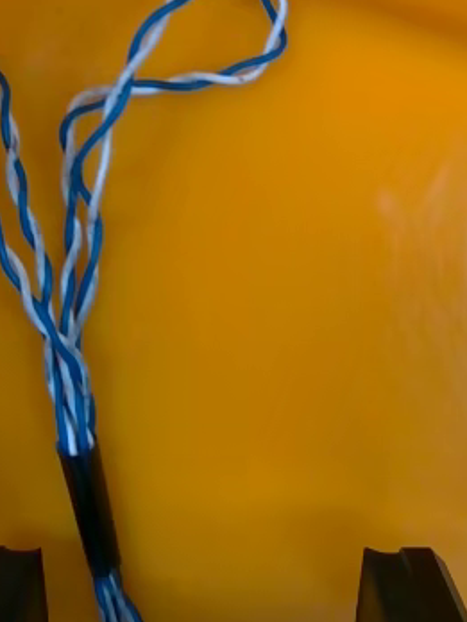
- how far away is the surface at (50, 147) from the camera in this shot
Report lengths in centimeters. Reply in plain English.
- The camera is separated from the surface at (50, 147) by 10 cm.
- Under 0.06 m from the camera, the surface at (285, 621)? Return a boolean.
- False
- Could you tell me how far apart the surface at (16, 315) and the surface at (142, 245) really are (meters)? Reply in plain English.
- Going straight from the surface at (16, 315) to the surface at (142, 245) covers 0.02 m.
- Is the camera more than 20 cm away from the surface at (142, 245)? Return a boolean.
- False
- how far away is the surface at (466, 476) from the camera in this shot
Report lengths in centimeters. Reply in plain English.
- The range from the camera to the surface at (466, 476) is 11 cm.
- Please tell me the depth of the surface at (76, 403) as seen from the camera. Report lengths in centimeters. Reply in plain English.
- Measured from the camera, the surface at (76, 403) is 11 cm away.
